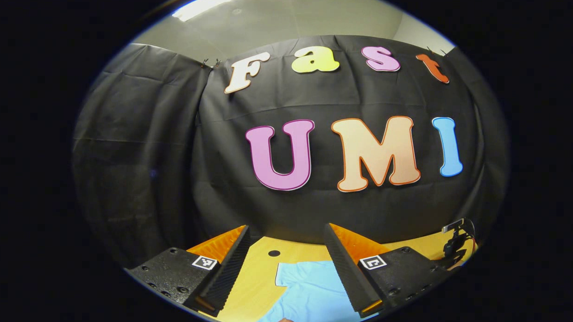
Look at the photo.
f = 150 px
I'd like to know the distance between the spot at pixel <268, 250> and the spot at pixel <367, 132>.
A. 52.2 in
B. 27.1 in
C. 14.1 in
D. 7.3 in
B. 27.1 in
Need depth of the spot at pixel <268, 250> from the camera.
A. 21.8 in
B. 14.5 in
A. 21.8 in
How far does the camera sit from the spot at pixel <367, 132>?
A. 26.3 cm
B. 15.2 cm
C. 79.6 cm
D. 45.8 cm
D. 45.8 cm
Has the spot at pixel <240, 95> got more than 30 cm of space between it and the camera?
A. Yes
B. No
A. Yes
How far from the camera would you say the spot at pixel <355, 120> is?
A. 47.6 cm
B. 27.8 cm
A. 47.6 cm
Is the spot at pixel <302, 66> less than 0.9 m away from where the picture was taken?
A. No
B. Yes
B. Yes
